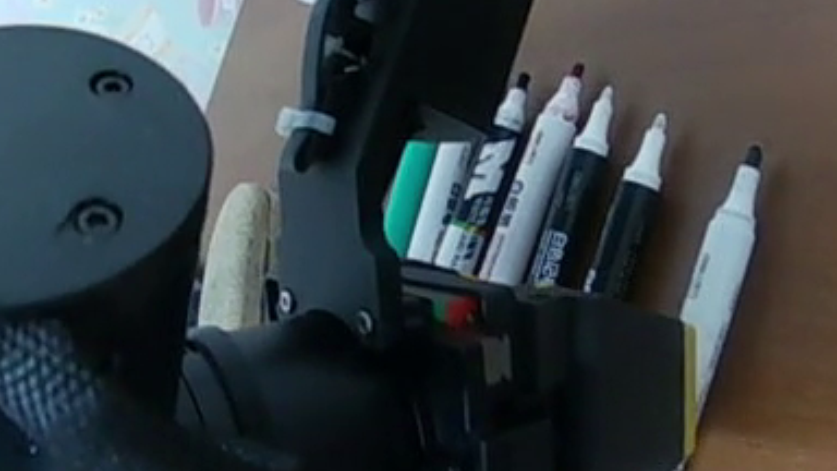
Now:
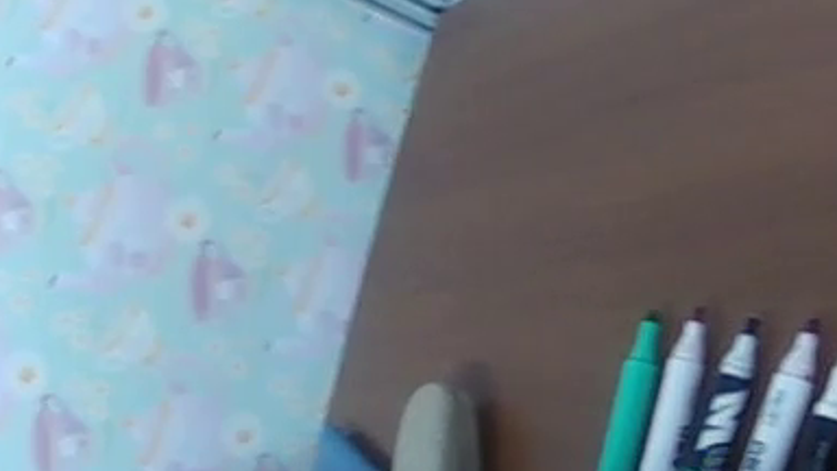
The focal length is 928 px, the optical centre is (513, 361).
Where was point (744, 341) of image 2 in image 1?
[514, 94]
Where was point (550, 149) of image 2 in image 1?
out of view
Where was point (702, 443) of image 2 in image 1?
[469, 193]
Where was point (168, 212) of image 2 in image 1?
hidden
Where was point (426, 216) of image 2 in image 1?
[263, 45]
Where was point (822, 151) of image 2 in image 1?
out of view
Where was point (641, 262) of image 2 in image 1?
hidden
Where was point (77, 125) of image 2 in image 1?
out of view
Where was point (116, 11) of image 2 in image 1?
out of view
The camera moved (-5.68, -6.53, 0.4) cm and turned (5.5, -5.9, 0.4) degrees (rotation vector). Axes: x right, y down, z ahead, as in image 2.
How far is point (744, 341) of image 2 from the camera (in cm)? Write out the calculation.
In image 1: (514, 94)
Lens distortion: too large to triangulate
Estimated depth: about 37.0 cm
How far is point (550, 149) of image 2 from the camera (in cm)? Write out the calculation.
In image 1: out of view, so can't triangulate
Estimated depth: about 56.1 cm
